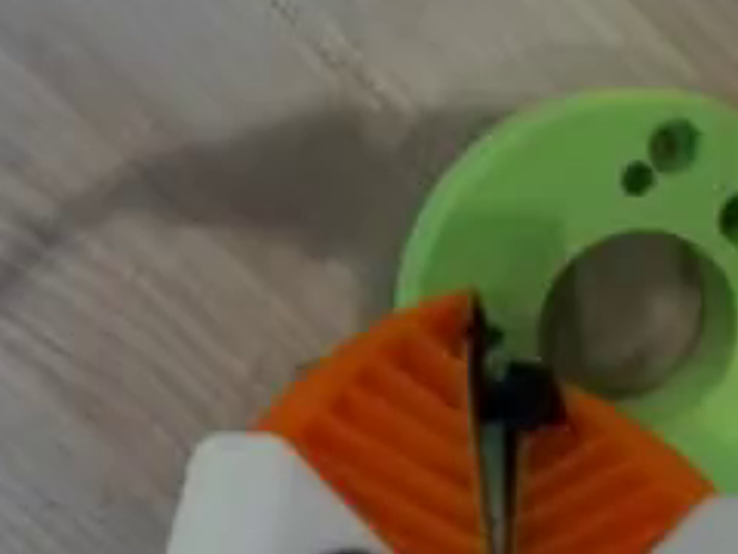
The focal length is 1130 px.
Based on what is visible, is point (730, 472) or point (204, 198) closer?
point (730, 472)

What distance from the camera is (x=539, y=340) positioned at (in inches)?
7.98

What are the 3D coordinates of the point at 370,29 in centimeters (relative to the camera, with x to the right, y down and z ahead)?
(0.1, -4.9, 22.5)

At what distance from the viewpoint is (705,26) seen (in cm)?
22.4

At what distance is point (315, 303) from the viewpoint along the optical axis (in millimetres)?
228

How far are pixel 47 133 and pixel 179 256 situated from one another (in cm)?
3.4

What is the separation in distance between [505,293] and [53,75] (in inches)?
3.87

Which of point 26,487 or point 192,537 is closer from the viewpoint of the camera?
point 192,537

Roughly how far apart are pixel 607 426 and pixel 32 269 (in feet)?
0.39

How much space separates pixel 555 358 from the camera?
221mm

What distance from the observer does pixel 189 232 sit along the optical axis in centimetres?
22.8

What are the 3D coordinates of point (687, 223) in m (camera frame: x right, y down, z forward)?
(0.057, -0.010, 0.197)

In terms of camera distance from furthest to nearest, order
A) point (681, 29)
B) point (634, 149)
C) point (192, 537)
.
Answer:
1. point (681, 29)
2. point (634, 149)
3. point (192, 537)

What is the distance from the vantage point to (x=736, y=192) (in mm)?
195

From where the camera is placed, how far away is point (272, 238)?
0.23 metres

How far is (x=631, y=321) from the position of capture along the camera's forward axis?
215mm

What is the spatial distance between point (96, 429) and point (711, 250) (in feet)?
0.41

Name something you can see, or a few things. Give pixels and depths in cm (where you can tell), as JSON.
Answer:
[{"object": "tiny black screw", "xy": [518, 401], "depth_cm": 17.6}, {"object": "green ring disc", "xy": [733, 272]}]
